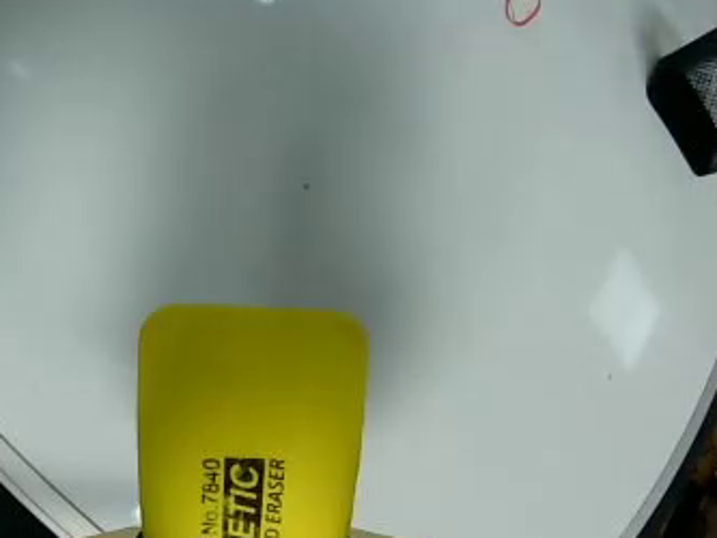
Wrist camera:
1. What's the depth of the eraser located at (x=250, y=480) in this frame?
7.8cm
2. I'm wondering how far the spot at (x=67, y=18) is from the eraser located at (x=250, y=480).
21.4cm
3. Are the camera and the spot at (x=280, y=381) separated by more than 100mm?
no
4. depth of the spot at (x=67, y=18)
15.9cm
